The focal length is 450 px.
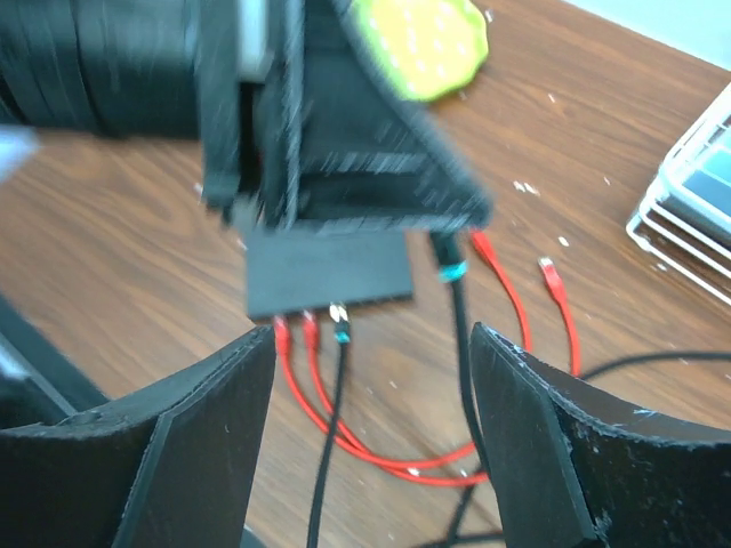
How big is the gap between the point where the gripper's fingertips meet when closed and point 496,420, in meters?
0.05

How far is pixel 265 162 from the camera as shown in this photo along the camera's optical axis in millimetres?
139

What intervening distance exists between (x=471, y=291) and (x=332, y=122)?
0.32 meters

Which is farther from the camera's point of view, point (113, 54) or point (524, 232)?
point (524, 232)

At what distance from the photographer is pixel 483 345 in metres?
0.13

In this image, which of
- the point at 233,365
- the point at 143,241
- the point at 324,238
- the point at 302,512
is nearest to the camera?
the point at 233,365

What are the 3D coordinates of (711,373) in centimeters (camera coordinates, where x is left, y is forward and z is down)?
(-30.5, 40.2, 8.4)

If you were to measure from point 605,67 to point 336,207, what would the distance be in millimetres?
524

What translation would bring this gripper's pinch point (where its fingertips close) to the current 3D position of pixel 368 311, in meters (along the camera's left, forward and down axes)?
(0.005, 0.291, 0.011)

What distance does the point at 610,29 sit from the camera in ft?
1.81

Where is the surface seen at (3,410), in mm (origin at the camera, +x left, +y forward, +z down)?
(332, 398, 116)

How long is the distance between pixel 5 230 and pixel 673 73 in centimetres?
79.0

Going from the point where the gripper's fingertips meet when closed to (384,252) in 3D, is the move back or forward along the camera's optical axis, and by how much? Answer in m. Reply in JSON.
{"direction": "forward", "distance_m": 0.285}

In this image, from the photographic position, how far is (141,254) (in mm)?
478

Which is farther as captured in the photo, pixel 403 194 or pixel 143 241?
pixel 143 241

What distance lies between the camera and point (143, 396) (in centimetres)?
8.7

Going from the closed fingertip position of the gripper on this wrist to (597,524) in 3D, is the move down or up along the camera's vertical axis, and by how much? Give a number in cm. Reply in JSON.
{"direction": "down", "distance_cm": 1.7}

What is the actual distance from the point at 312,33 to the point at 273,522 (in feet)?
1.24

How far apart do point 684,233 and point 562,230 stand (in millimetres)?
119

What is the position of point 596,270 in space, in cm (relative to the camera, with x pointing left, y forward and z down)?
(-22.0, 44.3, -1.1)

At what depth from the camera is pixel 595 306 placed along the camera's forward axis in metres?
0.43

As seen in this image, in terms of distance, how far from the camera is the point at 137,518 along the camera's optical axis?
0.07 m

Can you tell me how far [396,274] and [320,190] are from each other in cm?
27.2

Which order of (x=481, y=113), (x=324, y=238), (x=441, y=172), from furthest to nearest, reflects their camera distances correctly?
(x=481, y=113), (x=324, y=238), (x=441, y=172)

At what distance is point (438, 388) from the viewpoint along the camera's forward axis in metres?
0.41

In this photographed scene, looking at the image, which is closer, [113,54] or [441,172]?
[113,54]

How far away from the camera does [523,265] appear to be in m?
0.45
